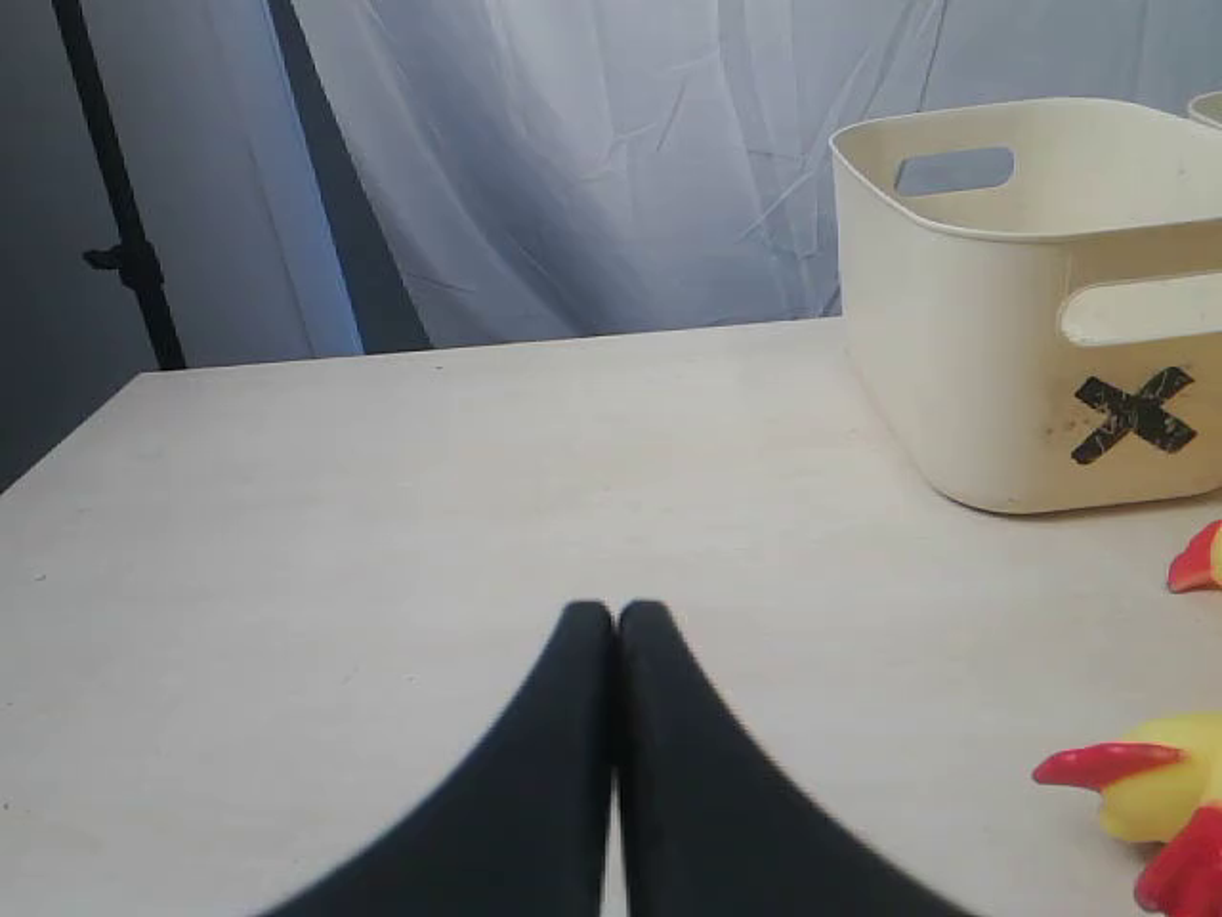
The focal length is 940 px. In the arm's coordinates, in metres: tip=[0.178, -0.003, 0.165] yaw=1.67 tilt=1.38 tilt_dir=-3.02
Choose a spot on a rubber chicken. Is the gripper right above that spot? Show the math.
Rubber chicken: pixel (1156, 778)
Spot straight below the gripper: below the picture
Offset right in the picture ≈ 0.139 m
Offset up in the picture ≈ 0.087 m
Picture right, in the arm's axes = (cos(yaw), sin(yaw)) = (cos(1.67), sin(1.67)) = (-0.099, 0.995)
Picture up, in the arm's axes = (-sin(yaw), cos(yaw)) = (-0.995, -0.099)
Move = offset right * picture right + offset up * picture up = 0.139 * (-0.099, 0.995) + 0.087 * (-0.995, -0.099) = (-0.100, 0.130) m
New position = tip + move = (0.178, -0.003) + (-0.100, 0.130) = (0.078, 0.127) m
Length of the move = sqrt((-0.100)^2 + 0.130^2) = 0.164 m
Lined up (within 0.02 m)? 0.164 >= 0.02, so no
